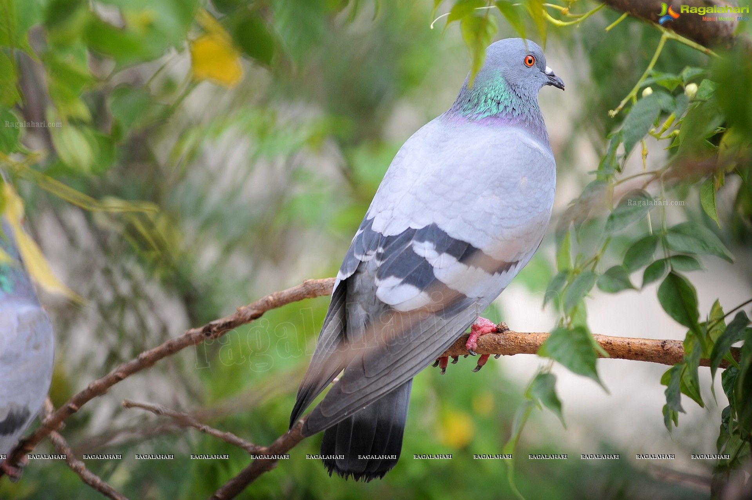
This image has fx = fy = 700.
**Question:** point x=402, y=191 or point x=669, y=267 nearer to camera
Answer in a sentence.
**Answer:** The closer one is point x=669, y=267.

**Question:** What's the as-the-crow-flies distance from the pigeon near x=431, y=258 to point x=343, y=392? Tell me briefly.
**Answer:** Approximately 10.0 centimetres.

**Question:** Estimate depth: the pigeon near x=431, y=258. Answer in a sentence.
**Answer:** I'd say 43.2 centimetres.

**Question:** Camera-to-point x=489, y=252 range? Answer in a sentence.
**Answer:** The camera is 43.8 centimetres from point x=489, y=252.

